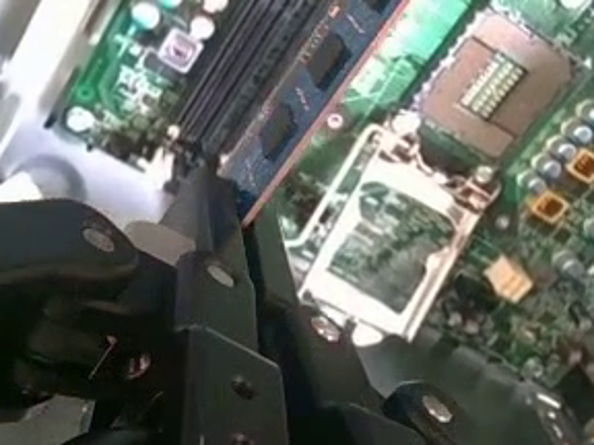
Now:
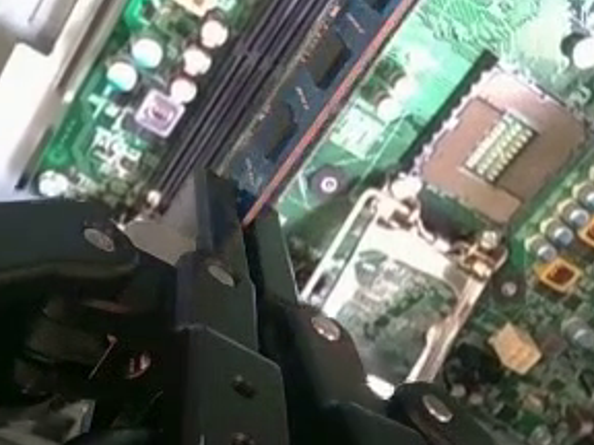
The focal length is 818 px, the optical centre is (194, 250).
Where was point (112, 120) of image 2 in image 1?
[135, 59]
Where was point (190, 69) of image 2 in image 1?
[209, 6]
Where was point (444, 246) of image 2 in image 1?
[442, 179]
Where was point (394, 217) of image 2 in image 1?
[395, 151]
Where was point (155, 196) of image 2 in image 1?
[175, 130]
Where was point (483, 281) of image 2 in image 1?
[478, 212]
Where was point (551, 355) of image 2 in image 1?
[542, 286]
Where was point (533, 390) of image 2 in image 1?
[525, 322]
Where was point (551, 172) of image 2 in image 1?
[540, 108]
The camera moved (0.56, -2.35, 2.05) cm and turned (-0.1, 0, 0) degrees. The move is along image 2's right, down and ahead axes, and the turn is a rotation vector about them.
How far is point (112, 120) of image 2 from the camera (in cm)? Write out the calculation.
Match in image 1: (135, 59)
Lens distortion: small
Without the rotation = (135, 59) rotated by (0.1, 0, 0) degrees = (135, 57)
Shift in y = 57 - 120 = -63 px
Pixels from centre = 57 - 250 = -193 px
Depth = (focal length · move down - pixels from centre · move ahead) / shift = (818 · (-2.35) - (-193) · 2.05) / (-63) = (-1922.3 - (-395.65)) / (-63) = -1526.65 / (-63) = 24.2 cm
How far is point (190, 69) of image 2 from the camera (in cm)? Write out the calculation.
Match in image 1: (209, 6)
Lens distortion: small
Without the rotation = (209, 6) rotated by (0.1, 0, 0) degrees = (209, 4)
Shift in y = 4 - 69 = -65 px
Pixels from centre = 4 - 250 = -246 px
Depth = (focal length · move down - pixels from centre · move ahead) / shift = (818 · (-2.35) - (-246) · 2.05) / (-65) = (-1922.3 - (-504.3)) / (-65) = -1418 / (-65) = 21.8 cm
